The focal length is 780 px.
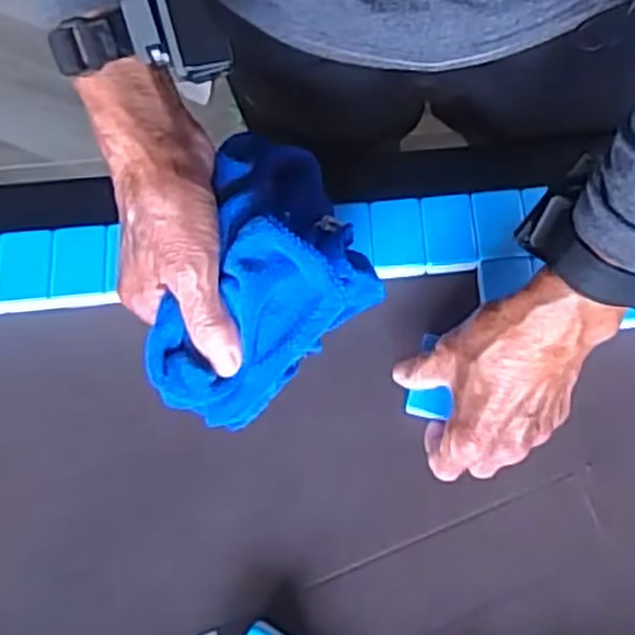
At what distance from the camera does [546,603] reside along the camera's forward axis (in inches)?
20.36

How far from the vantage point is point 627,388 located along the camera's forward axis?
1.767ft

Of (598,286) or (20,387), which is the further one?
(20,387)

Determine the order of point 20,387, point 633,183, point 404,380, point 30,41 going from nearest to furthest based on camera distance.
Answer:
point 633,183 → point 404,380 → point 20,387 → point 30,41

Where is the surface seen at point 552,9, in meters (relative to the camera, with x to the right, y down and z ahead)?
(0.128, -0.167, 0.391)

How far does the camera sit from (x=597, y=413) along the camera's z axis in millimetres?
538

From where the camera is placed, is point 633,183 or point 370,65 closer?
point 633,183

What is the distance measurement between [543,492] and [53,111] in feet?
4.455

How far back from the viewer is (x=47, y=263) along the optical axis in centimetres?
57.8

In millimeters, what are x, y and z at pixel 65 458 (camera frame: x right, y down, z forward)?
(-167, 91, 585)

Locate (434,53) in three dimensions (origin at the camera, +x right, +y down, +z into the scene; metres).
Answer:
(0.066, -0.148, 0.416)

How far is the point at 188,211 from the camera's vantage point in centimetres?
41.0

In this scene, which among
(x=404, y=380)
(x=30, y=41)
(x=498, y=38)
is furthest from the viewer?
(x=30, y=41)

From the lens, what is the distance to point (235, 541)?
55.7 centimetres

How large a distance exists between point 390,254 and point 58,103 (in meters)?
1.245

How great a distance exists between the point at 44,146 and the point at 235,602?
124.1cm

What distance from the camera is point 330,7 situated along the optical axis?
14.52 inches

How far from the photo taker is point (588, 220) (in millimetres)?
370

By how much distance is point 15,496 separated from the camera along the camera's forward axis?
1.911 feet

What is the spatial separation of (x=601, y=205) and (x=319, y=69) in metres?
0.199

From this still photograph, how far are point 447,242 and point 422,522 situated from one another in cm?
19.1

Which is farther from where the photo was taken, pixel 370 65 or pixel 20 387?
pixel 20 387

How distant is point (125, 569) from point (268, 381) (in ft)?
0.659
